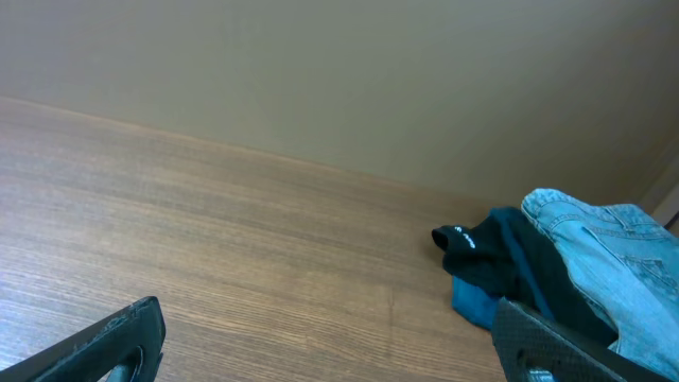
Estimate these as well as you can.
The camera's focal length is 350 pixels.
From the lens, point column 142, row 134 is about 23.1 inches away.
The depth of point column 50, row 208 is 14.8 inches.
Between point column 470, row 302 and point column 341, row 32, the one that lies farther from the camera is point column 341, row 32.
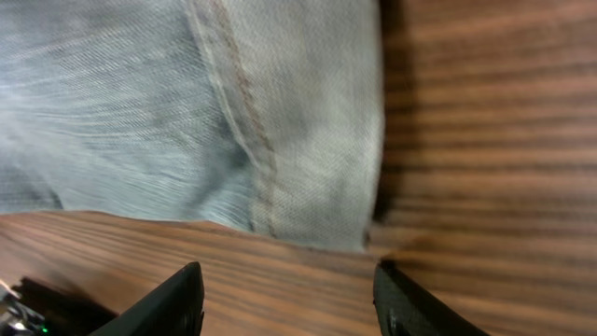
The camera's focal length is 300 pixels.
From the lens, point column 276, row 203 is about 3.6 inches away.
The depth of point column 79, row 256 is 9.4 inches.
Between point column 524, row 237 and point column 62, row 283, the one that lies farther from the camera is point column 62, row 283.
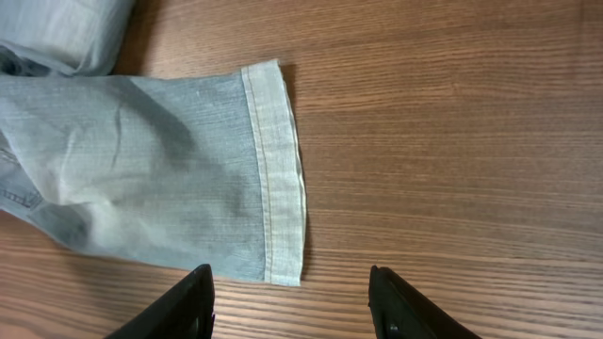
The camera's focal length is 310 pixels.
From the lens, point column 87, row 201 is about 12.7 inches away.
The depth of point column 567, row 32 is 8.1 inches.
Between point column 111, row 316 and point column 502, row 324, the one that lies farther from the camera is point column 111, row 316.
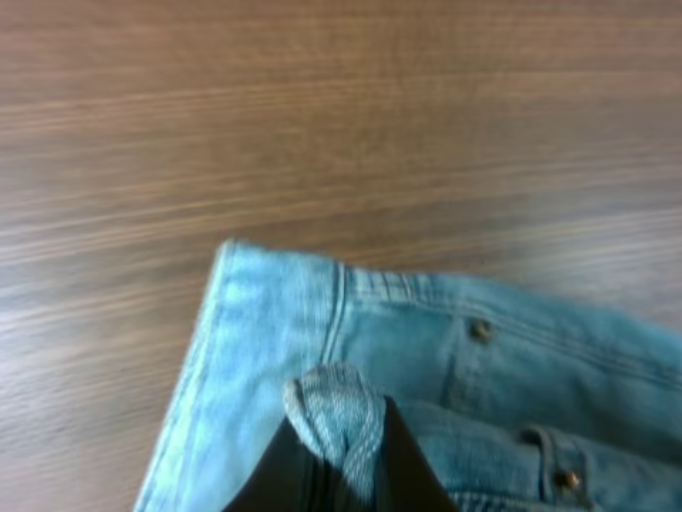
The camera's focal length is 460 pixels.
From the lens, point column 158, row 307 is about 5.9 inches away.
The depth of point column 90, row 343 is 5.7 inches.
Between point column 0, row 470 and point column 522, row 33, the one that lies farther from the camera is point column 522, row 33.
